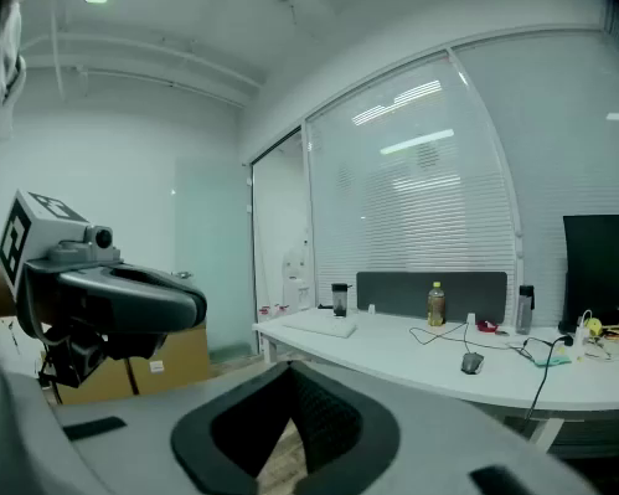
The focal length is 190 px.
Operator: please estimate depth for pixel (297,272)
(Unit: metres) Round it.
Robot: 2.85 metres
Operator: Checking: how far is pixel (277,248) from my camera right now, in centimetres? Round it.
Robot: 270 centimetres
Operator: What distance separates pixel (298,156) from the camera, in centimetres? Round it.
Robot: 267 centimetres
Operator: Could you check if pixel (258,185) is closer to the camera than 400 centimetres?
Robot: yep
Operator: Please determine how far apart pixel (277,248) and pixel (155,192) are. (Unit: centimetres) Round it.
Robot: 171 centimetres
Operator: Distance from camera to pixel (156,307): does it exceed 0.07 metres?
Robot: yep
